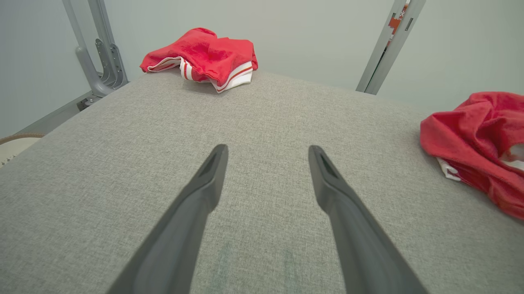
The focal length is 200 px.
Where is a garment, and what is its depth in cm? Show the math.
Location: (193, 52)
Opposite edges: (164, 47), (252, 71)
Size in pixels = sqrt((252 - 164)^2 + (71 - 47)^2) = 91 px
Physical size ≈ 17.1 cm
Depth = focal length * physical size / size in pixels = 200 * 17.1 / 91 = 37.6 cm
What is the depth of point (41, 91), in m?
0.601
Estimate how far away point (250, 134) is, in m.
0.250
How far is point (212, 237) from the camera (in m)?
0.158
